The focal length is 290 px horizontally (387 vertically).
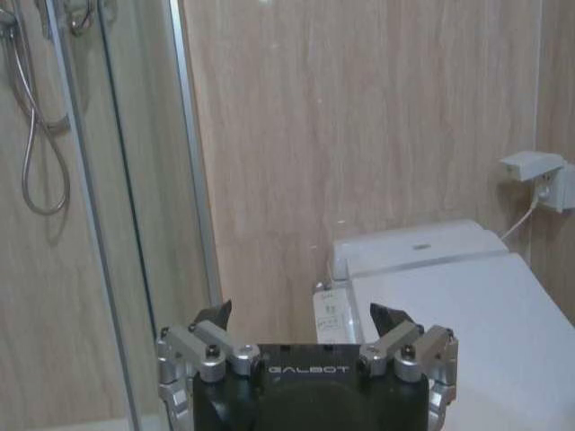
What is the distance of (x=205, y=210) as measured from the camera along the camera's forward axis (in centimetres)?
92.6

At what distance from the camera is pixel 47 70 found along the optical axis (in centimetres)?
85.7

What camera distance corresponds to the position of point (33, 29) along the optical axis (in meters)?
0.839

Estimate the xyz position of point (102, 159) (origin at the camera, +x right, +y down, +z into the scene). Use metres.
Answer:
(-0.332, -0.080, 0.523)

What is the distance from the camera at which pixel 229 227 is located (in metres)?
0.958

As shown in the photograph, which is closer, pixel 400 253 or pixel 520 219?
pixel 400 253

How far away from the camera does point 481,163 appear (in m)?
0.874

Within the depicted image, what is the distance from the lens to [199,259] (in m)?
0.904

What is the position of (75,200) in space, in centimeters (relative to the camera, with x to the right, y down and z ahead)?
(-65.8, -4.2, 90.6)

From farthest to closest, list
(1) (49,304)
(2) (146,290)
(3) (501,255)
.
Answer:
1. (1) (49,304)
2. (3) (501,255)
3. (2) (146,290)

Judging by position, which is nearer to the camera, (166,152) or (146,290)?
(146,290)

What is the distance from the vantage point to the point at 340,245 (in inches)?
32.40

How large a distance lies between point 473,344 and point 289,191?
58.0 cm

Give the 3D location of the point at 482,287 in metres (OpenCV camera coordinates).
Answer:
(0.406, 0.108, 0.606)

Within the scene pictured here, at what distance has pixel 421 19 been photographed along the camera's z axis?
0.845m

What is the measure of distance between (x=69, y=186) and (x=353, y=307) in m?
0.884

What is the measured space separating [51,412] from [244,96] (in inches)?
39.59

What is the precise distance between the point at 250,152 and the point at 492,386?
0.743 m

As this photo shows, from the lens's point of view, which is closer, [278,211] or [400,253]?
[400,253]

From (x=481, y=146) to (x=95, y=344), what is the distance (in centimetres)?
130.1

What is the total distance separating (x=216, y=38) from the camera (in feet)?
2.895

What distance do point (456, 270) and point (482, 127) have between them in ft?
1.393

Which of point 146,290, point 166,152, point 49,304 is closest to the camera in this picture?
point 146,290
